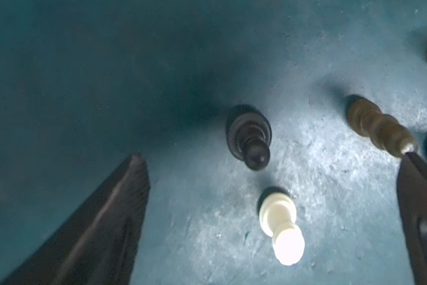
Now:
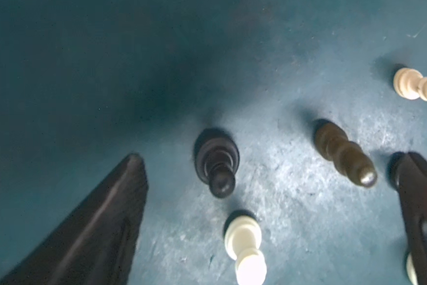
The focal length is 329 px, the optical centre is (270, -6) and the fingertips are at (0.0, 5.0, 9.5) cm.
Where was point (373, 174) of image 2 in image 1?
[413, 146]
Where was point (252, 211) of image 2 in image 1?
[285, 188]
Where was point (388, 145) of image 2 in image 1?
[423, 122]
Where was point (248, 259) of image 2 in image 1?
[286, 233]
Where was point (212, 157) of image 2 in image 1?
[244, 132]
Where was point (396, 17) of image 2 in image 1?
out of view
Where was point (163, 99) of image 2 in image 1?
[192, 76]
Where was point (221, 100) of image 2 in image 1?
[251, 76]
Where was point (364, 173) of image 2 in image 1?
[404, 144]
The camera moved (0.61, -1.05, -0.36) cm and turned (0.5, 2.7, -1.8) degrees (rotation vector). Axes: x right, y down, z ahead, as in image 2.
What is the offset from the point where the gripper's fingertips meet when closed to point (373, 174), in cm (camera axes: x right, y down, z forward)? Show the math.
Match in image 1: (413, 146)
Lens distortion: small
With the camera's turn undone = (413, 146) rotated by (-0.5, -2.7, 1.8) degrees = (391, 151)
Disparity in y = 151 − 174 = -23 px
Pixels from centre = 151 − (-6) = 157 px
Depth = (focal length × move down − pixels from centre × move ahead) / disparity = (329 × (-1.05) − 157 × (-0.36)) / (-23) = (-345.45 − (-56.52)) / (-23) = -288.93 / (-23) = 12.6 cm
Right of the camera ≈ 3.9 cm
Down from the camera ≈ 6.5 cm
Offset = (right, down, depth) − fingertips = (3.9, 6.5, 12.6) − (0.0, 5.0, 9.5) = (3.9, 1.5, 3.1) cm
If I closed now, would that point be between the fingertips? no
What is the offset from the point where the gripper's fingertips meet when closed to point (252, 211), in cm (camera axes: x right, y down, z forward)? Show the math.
Match in image 1: (285, 188)
Lens distortion: small, but non-square pixels can throw off triangulation
Depth by eye ≈ 15.9 cm
Right of the camera ≈ -0.9 cm
Down from the camera ≈ 9.9 cm
Offset = (right, down, depth) − fingertips = (-0.9, 9.9, 15.9) − (0.0, 5.0, 9.5) = (-0.9, 4.9, 6.4) cm
If I closed now, would that point be between the fingertips? no
